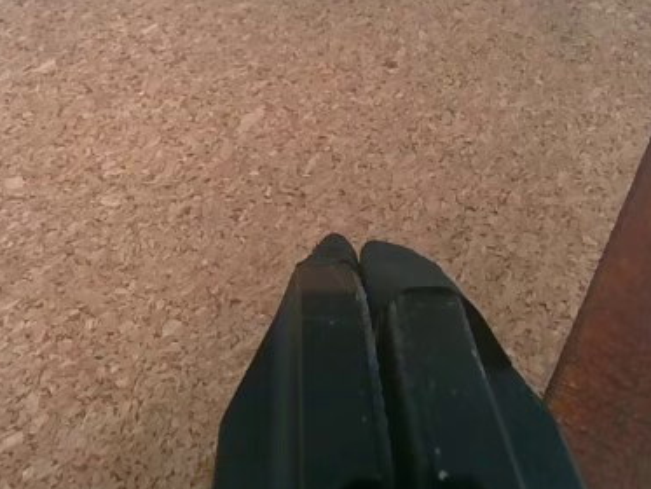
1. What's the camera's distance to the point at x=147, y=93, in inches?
I'd say 5.5 in.
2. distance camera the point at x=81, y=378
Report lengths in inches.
Its depth is about 3.9 in.
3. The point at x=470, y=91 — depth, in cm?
I'd estimate 14.4 cm.
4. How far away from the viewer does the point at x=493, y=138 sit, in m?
The camera is 0.135 m from the point at x=493, y=138.
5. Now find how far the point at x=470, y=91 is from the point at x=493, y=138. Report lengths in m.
My estimate is 0.015 m.
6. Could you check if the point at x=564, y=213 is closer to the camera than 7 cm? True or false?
false
